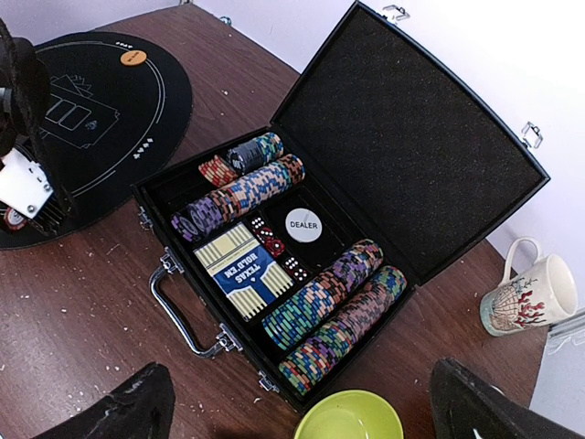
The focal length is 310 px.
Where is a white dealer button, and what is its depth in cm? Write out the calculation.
Pixel: (303, 224)
Opposite edges: (285, 225), (322, 225)
Apparent span = 322 - 285 = 37 px
True span: about 4.7 cm
Depth = focal length * true span / apparent span = 310 * 4.7 / 37 = 39.4 cm
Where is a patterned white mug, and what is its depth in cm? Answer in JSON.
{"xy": [530, 297], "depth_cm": 32.2}
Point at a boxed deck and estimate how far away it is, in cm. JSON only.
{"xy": [239, 268], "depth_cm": 30.8}
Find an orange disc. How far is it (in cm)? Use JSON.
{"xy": [133, 57], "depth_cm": 45.6}
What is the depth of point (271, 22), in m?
0.566
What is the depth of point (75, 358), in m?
0.229
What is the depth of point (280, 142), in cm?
39.7
